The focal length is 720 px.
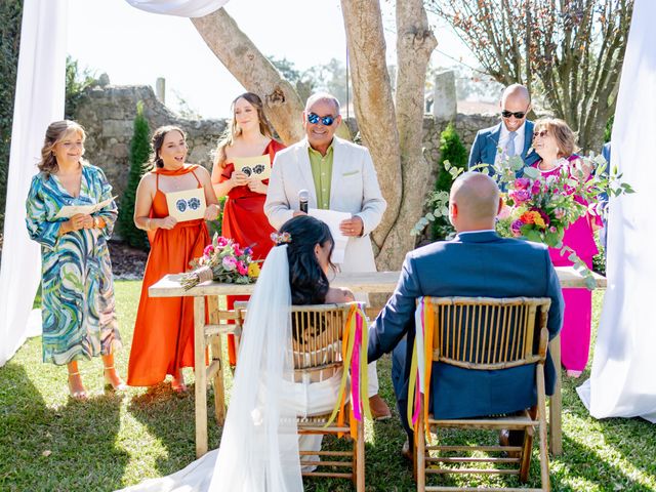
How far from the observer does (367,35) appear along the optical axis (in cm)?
605

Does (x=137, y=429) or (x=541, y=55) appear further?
(x=541, y=55)

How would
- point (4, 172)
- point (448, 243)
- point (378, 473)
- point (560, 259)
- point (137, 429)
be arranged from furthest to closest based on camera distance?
1. point (4, 172)
2. point (560, 259)
3. point (137, 429)
4. point (378, 473)
5. point (448, 243)

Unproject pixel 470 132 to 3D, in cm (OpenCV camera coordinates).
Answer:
(260, -206, 1310)

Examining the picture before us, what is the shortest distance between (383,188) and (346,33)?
138 cm

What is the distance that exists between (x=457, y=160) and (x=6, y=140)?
24.1 feet

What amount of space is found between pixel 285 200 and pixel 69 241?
152 centimetres

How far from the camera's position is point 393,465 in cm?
383

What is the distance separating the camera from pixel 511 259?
10.2ft

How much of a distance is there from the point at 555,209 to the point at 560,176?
234mm

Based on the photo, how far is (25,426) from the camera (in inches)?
178

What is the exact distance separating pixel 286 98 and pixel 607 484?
4.26 meters

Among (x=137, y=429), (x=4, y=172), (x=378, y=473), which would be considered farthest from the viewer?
(x=4, y=172)

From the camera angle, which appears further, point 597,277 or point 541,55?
point 541,55

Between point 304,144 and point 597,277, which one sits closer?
point 597,277

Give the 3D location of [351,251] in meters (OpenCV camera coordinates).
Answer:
(0.15, 0.04, 4.66)

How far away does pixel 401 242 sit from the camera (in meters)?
6.61

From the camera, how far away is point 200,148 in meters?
13.2

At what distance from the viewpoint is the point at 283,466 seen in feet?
10.6

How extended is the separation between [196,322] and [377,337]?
1090mm

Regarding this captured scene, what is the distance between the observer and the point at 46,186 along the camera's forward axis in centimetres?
484

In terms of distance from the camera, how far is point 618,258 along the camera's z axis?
168 inches

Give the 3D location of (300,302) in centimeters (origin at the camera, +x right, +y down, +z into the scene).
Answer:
(-13, 26, 334)
